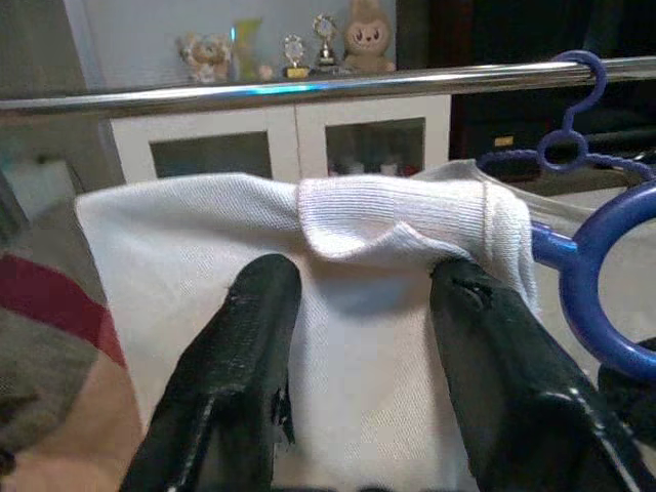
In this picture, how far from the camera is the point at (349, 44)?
1.166 m.
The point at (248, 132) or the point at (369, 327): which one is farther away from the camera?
The point at (248, 132).
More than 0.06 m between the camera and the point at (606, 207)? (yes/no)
Yes.
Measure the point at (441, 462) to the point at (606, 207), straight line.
0.074 m.
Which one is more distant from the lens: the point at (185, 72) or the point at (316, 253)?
The point at (185, 72).
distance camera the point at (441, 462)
0.099 m.
